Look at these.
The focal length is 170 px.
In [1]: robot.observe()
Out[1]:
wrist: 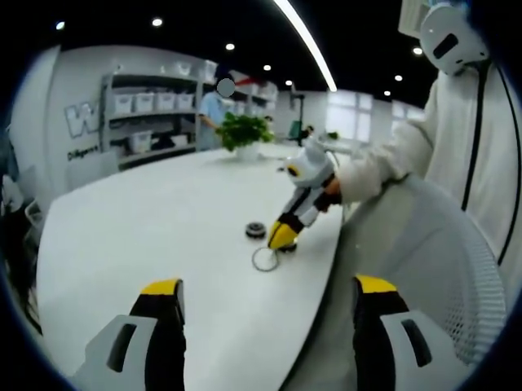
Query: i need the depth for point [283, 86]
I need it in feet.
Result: Point [283, 86] sits about 15.9 ft away.
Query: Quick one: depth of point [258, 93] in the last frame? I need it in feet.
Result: Roughly 12.2 ft from the viewpoint.
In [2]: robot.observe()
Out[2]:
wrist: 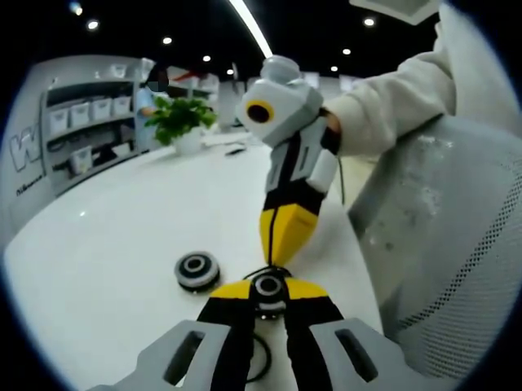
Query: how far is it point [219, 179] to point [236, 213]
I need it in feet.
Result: Close to 0.6 ft.
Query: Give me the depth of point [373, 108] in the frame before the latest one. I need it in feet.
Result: Somewhere near 13.0 ft.
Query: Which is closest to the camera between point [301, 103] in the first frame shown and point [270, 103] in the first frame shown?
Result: Should be point [301, 103] in the first frame shown.
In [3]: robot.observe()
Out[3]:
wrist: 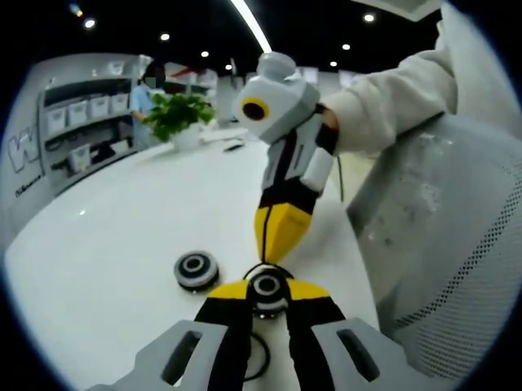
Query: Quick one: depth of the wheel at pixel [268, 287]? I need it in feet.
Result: Its depth is about 0.4 ft.
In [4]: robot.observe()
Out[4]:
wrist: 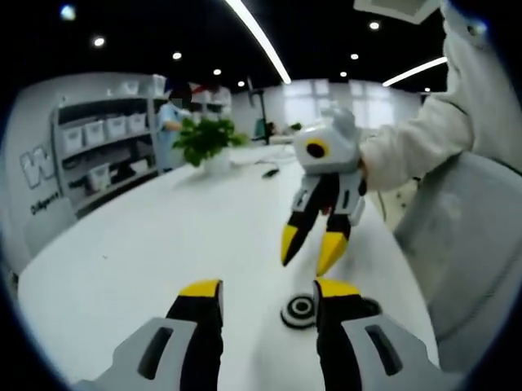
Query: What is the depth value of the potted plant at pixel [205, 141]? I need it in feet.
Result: Close to 2.3 ft.
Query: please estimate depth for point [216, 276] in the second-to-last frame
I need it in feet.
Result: Point [216, 276] in the second-to-last frame sits about 0.5 ft away.
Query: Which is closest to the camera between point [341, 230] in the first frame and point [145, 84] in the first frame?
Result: It's point [341, 230] in the first frame.
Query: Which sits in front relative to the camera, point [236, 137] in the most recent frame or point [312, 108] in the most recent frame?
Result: Point [236, 137] in the most recent frame, by the look of it.
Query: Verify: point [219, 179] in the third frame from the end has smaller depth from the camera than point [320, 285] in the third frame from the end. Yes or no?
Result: no
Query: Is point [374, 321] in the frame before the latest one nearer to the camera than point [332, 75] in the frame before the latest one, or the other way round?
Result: I'd say point [374, 321] in the frame before the latest one.
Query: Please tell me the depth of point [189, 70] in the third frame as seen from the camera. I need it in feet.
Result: I'd say 10.1 ft.
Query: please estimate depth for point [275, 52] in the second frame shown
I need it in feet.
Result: 11.1 ft, roughly.
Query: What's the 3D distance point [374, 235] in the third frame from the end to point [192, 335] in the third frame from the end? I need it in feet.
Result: approx 0.8 ft
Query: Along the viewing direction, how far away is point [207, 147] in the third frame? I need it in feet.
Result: Approximately 2.5 ft.
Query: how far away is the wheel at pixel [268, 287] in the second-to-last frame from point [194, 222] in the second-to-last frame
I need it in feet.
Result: Around 0.5 ft.
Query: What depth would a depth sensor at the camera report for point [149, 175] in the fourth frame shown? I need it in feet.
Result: Somewhere near 7.7 ft.
